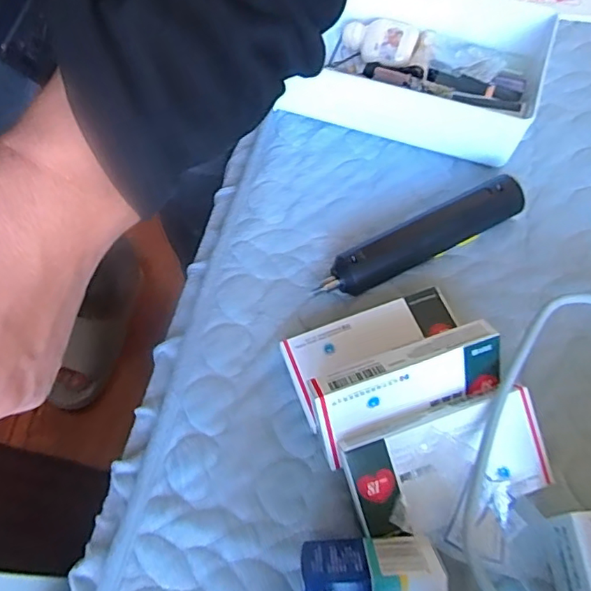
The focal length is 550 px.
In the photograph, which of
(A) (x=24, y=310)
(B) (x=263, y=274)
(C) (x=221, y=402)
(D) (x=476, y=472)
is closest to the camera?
(A) (x=24, y=310)

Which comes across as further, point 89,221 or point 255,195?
point 255,195

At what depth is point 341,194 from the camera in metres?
0.48

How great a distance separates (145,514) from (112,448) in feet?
1.76

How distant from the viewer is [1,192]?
0.623 feet

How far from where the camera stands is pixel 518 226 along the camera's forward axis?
45.4 cm

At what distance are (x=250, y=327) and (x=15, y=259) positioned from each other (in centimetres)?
23.5

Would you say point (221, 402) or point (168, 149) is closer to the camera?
point (168, 149)

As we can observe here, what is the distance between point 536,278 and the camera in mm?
428

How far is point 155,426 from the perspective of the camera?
38.2cm

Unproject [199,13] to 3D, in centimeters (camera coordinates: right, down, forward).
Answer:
(-3.4, -9.9, 19.3)

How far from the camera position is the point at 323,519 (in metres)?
0.36

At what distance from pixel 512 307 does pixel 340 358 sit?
0.14 metres

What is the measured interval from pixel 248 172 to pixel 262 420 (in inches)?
8.61

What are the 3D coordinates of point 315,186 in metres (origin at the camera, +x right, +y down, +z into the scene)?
(0.017, -0.094, 0.477)

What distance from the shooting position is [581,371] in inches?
15.62

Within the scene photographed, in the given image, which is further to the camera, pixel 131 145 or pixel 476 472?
pixel 476 472

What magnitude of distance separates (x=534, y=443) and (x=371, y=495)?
0.366 feet

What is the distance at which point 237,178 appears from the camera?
48.8cm

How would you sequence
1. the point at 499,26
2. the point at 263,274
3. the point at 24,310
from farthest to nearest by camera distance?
the point at 499,26 → the point at 263,274 → the point at 24,310

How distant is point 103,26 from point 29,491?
749mm

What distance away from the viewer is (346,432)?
34.7 centimetres

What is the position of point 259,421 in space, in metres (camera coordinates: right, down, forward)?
(-0.025, 0.088, 0.386)
